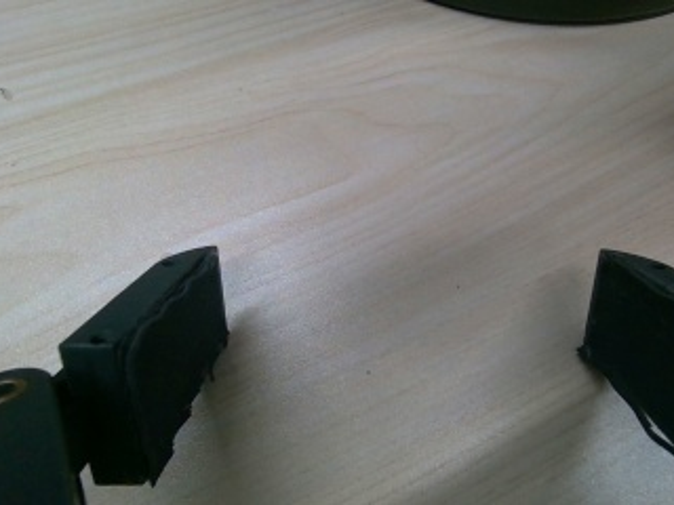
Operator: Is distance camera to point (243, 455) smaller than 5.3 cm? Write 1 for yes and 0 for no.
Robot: 0
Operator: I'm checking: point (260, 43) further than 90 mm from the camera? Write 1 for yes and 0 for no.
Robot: 1
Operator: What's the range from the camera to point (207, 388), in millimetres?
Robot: 100 mm
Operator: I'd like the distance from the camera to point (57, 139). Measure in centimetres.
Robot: 13.7 cm
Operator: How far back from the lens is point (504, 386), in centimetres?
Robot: 9.6 cm
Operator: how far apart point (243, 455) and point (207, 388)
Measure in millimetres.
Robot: 16 mm
